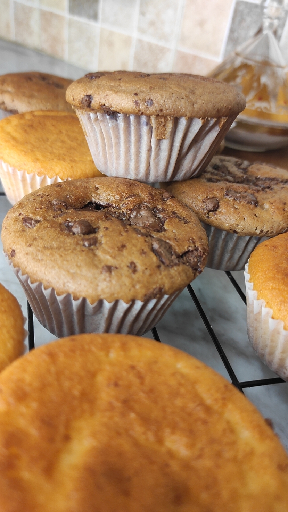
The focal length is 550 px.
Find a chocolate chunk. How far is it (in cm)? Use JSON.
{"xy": [145, 218], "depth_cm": 21.4}
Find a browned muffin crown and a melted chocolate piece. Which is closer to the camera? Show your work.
Browned muffin crown: pixel (155, 94), depth ≈ 20.9 cm
Melted chocolate piece: pixel (241, 197), depth ≈ 24.1 cm
Compare the depths: 20.9 < 24.1
Closer: browned muffin crown
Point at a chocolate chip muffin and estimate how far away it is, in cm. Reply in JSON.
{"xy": [105, 250], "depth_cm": 19.6}
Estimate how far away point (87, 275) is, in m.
0.189
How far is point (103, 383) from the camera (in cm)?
16.0
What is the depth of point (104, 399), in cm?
15.7
